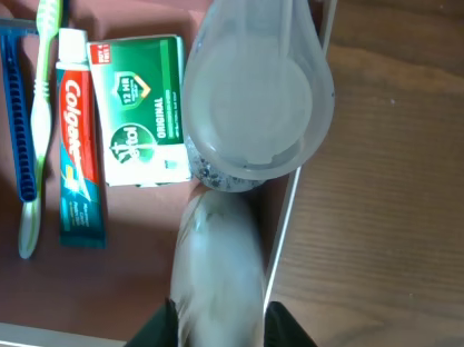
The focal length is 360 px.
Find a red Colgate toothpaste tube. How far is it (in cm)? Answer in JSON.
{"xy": [81, 209], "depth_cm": 25.0}
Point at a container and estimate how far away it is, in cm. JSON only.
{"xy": [69, 300], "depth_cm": 23.0}
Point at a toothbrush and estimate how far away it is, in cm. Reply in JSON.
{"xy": [29, 229], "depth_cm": 25.5}
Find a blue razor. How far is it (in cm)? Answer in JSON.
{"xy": [12, 28], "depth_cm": 21.1}
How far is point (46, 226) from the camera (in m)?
0.262
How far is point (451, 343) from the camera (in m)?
0.299
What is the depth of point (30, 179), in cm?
23.7
